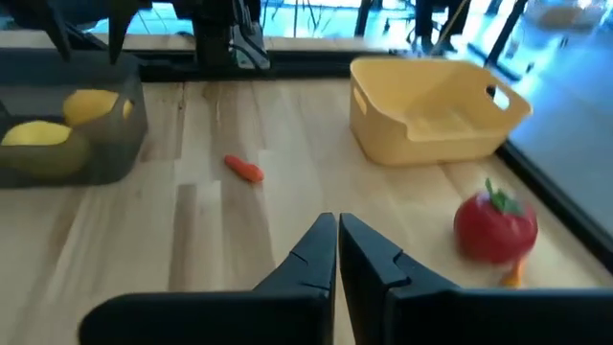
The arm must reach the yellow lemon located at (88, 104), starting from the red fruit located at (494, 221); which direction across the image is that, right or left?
Left
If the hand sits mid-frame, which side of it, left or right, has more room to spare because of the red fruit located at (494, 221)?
Left
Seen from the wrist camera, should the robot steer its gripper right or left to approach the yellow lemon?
Left
